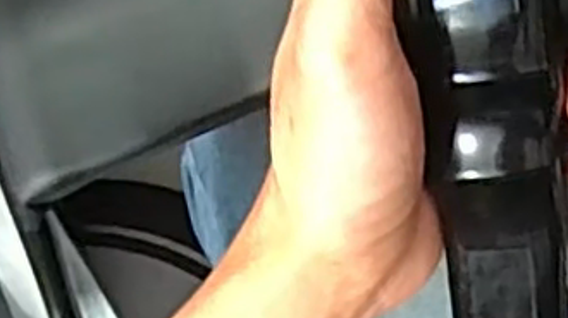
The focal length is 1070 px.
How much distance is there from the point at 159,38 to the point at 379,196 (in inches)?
10.89

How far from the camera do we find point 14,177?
561 mm

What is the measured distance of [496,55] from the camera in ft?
0.998

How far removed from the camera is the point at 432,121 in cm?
29.2

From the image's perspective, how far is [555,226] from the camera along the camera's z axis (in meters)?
0.307

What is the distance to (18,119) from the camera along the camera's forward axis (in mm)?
550

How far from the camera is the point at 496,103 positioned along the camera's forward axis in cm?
31.2

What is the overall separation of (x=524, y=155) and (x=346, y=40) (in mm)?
82

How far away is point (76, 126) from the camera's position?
0.534 m

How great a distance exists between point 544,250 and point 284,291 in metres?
0.079

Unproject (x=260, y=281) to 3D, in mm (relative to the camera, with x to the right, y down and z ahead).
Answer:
(-6, 33, 288)

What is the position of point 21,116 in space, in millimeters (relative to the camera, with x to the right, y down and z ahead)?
(-133, -22, 548)

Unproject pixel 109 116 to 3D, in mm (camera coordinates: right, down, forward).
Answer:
(-85, -21, 529)

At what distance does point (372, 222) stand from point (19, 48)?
0.321 meters

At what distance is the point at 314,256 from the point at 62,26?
30.0cm

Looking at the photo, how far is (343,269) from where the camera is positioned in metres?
0.284

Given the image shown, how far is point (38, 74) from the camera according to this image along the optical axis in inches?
21.43

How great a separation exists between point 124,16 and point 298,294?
27.9cm
